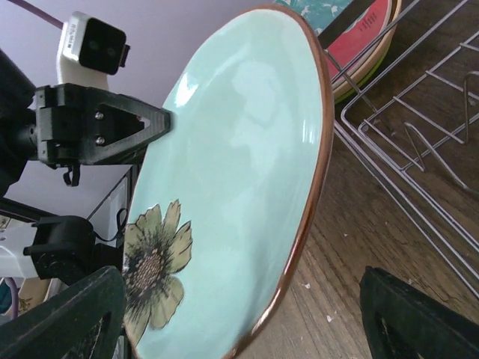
Query: The plate at (228, 187): offset from the fingertips, in the hand frame? [centimetres]
Result: Left 0.7 centimetres, up 0.2 centimetres, forward 6.6 centimetres
